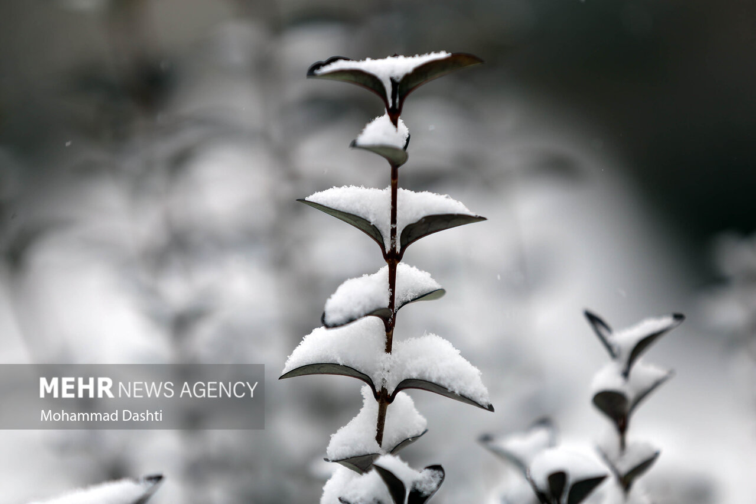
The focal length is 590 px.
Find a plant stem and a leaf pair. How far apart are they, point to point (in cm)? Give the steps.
Plant stem: pixel (391, 303), depth ≈ 13.9 cm
Leaf pair: pixel (399, 387), depth ≈ 13.9 cm
Difference across the image ≈ 2.0 cm
Depth difference = 13.9 − 13.9 = 0.0 cm
Straight-line distance = √(difference across the image² + depth difference²) = √(2.0² + 0.0²) = 2.0 cm
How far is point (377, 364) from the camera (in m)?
0.14
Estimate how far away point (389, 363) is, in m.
0.14
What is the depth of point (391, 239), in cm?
13.9
